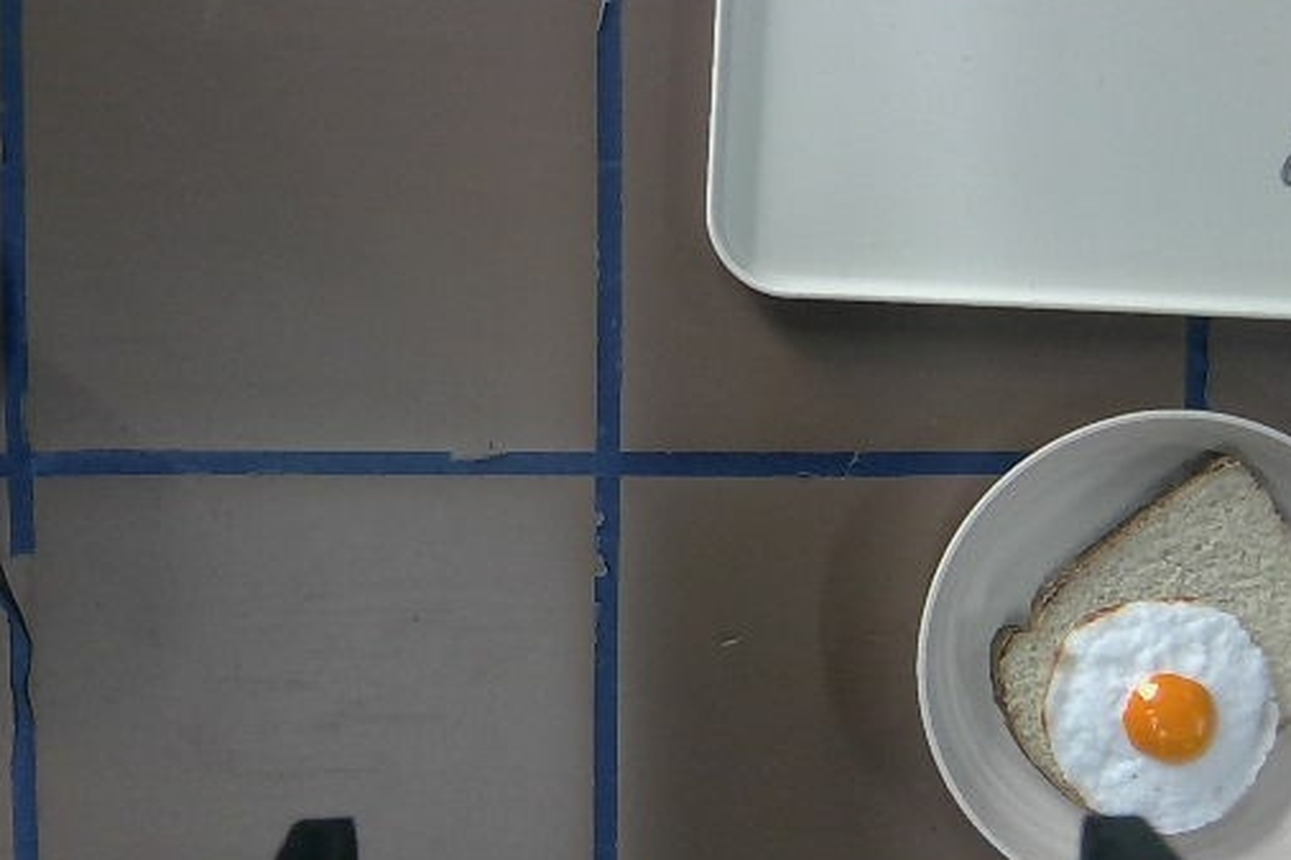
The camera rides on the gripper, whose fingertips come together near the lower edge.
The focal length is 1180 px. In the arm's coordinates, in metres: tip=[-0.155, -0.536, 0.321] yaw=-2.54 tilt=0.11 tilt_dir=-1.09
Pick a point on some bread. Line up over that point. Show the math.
Bread: pixel (1213, 544)
Spot straight below the gripper: (645, 560)
Offset right in the picture ≈ 0.222 m
Offset up in the picture ≈ 0.003 m
Picture right, in the arm's axes = (cos(yaw), sin(yaw)) = (cos(-2.54), sin(-2.54)) = (-0.824, -0.566)
Picture up, in the arm's axes = (-sin(yaw), cos(yaw)) = (0.566, -0.824)
Move = offset right × picture right + offset up × picture up = 0.222 × (-0.824, -0.566) + 0.003 × (0.566, -0.824) = (-0.181, -0.128) m
New position = tip + move = (-0.155, -0.536) + (-0.181, -0.128) = (-0.336, -0.664) m
Length of the move = √((-0.181)² + (-0.128)²) = 0.222 m
Already lined up (within 0.02 m)? 0.222 ≥ 0.02, so no
